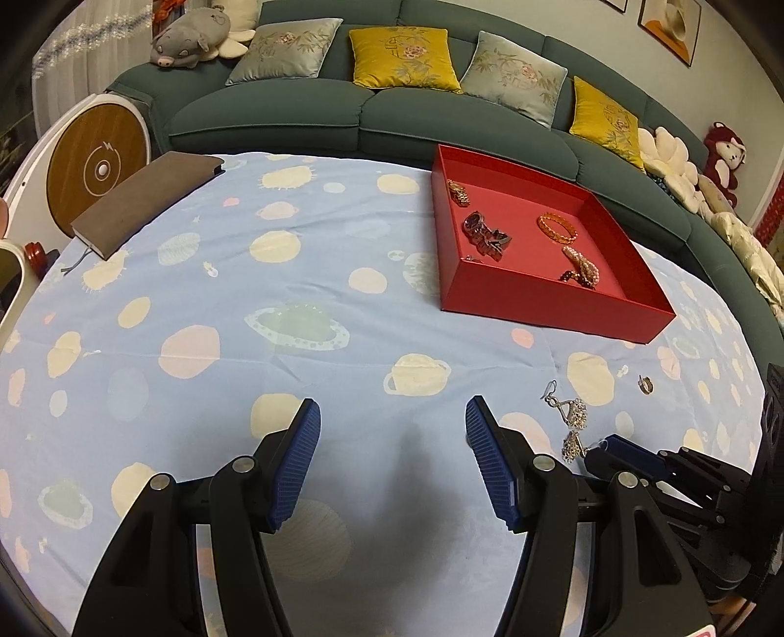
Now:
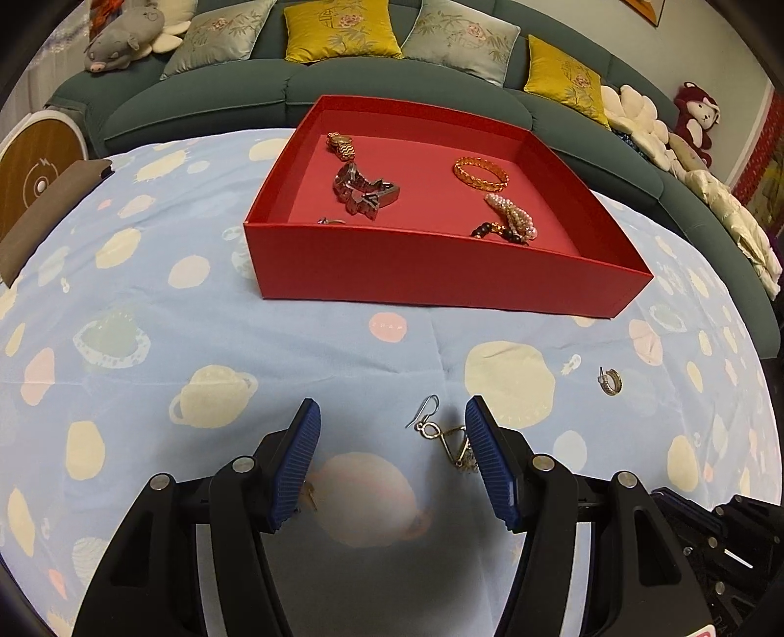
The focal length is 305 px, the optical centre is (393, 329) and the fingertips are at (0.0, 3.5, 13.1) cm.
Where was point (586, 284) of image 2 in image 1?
[630, 319]
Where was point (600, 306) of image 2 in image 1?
[639, 335]
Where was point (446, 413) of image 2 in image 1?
[560, 392]
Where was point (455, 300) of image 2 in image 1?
[556, 324]
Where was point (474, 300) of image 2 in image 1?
[566, 324]
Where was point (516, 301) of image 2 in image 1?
[589, 327]
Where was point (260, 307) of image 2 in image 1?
[441, 316]
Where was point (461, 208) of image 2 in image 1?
[549, 256]
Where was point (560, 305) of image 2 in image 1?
[615, 332]
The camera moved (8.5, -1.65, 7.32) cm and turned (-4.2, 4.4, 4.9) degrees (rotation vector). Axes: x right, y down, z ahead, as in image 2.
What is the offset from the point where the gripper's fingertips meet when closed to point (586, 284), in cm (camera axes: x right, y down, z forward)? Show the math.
In image 1: (630, 319)
Lens distortion: too large to triangulate
Depth by eye ≈ 15.1 cm
Right of the camera ≈ 11.3 cm
Down from the camera ≈ -2.6 cm
From the fingertips = (right, down, depth) - fingertips = (11.3, -2.6, 15.1) - (0.0, 3.5, 13.1) = (11.3, -6.1, 2.0) cm
Would closing now pinch that exact spot? no
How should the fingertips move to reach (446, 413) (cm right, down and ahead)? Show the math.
In image 1: (560, 392)
Lens distortion: too large to triangulate
Depth by eye ≈ 13.3 cm
Right of the camera ≈ 2.4 cm
Down from the camera ≈ 3.8 cm
From the fingertips = (right, down, depth) - fingertips = (2.4, 3.8, 13.3) - (0.0, 3.5, 13.1) = (2.4, 0.3, 0.2) cm
Would closing now pinch that exact spot? maybe
